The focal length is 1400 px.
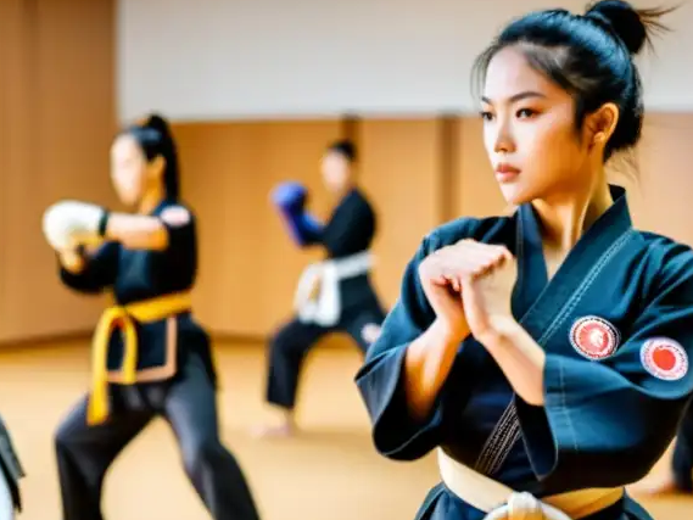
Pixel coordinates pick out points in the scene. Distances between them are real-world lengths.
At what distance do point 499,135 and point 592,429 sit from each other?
357 millimetres

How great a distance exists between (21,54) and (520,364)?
757 centimetres

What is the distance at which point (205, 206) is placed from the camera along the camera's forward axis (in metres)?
9.19

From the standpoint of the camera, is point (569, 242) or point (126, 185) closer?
point (569, 242)

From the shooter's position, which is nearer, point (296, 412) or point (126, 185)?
point (126, 185)

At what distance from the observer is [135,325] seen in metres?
3.76

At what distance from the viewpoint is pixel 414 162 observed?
335 inches

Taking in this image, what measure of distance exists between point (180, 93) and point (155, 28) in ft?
1.47

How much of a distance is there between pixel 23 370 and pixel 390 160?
2538 mm

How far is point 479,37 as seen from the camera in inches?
329

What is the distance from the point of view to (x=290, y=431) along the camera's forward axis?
597 cm

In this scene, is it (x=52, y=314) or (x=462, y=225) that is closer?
(x=462, y=225)

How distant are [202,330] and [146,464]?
1611mm

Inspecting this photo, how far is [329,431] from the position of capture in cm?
603

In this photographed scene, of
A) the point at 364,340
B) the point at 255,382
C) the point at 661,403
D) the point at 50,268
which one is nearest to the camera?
the point at 661,403

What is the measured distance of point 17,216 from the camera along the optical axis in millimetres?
8635

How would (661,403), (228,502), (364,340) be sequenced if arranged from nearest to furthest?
(661,403) < (228,502) < (364,340)

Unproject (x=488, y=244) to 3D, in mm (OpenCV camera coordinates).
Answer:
(166, -18, 1644)

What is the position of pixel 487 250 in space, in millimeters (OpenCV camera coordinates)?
(147, -10, 1465)

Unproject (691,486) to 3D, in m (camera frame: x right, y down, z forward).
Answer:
(1.18, 0.78, 4.78)

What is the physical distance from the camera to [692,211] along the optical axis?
7862 mm

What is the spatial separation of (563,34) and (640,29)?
0.17 meters

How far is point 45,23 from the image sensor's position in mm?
8760
